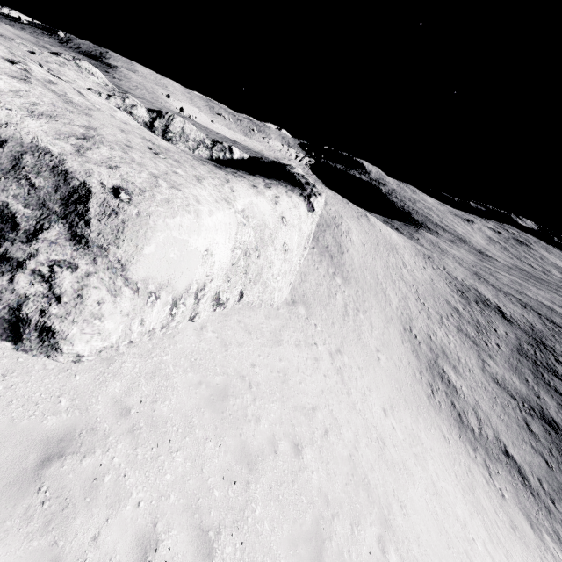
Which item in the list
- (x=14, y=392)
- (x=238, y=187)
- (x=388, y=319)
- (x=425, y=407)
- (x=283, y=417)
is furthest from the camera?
(x=388, y=319)

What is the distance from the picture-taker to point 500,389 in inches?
1468

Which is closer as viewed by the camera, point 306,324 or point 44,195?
point 44,195

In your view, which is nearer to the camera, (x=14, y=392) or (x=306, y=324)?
(x=14, y=392)

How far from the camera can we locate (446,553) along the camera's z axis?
1131 centimetres

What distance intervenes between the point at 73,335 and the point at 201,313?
4566mm

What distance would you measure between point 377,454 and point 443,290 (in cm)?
5103

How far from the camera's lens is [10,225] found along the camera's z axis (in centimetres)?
552

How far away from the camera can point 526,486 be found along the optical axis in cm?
2697

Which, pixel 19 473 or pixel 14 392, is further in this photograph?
pixel 14 392

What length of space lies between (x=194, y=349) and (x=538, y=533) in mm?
33087

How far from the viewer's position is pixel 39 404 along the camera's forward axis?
4762mm

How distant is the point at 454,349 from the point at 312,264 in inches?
1001

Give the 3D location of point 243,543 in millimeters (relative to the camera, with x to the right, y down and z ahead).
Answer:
(-723, 5079, 5445)

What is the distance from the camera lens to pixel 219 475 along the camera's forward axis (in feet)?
20.3

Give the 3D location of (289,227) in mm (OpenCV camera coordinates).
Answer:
(494, -3143, 16625)

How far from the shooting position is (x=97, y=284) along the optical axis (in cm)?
595

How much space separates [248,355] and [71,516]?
7199 mm

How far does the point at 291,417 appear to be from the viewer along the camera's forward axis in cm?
1006

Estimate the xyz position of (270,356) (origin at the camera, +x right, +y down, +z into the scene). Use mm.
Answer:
(-481, 3292, 12320)

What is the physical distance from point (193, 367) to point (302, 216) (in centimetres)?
1265

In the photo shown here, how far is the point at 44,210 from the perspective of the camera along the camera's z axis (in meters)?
5.81

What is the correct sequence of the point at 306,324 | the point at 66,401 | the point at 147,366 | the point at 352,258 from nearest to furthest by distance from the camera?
the point at 66,401, the point at 147,366, the point at 306,324, the point at 352,258
